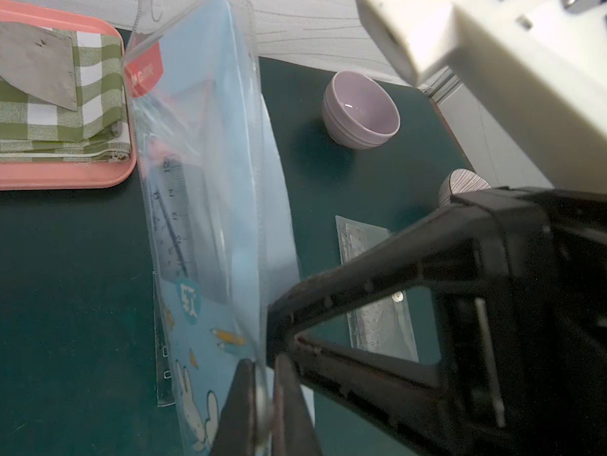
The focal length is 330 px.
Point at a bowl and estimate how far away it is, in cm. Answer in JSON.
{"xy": [365, 104], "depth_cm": 49.5}
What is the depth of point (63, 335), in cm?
24.9
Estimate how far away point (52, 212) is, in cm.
28.7
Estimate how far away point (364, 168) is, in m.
0.489
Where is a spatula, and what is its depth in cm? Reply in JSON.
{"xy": [28, 52], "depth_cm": 32.3}
